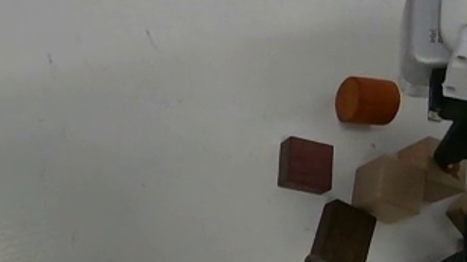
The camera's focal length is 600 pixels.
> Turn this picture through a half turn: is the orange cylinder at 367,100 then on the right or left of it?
left
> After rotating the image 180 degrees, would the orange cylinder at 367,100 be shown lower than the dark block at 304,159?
yes
